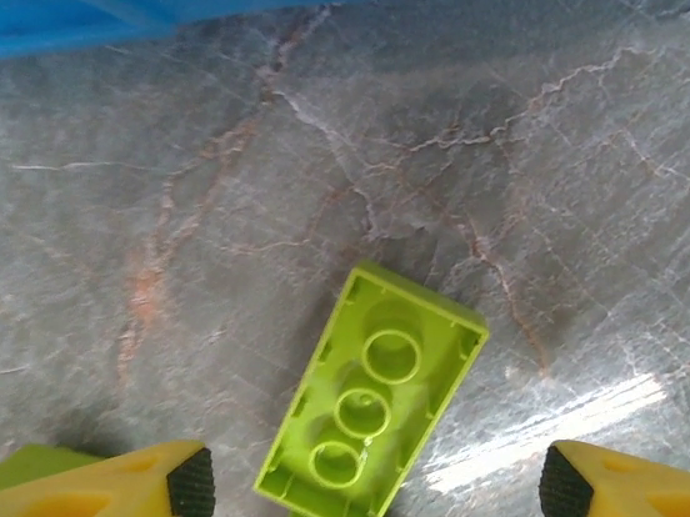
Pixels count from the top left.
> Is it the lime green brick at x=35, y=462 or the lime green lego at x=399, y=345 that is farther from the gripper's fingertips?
The lime green brick
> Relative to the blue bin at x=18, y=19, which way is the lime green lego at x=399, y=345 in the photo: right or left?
Right
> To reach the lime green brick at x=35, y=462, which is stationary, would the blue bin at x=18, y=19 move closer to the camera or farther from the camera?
Farther
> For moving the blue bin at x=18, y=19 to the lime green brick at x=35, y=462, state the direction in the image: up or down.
Down
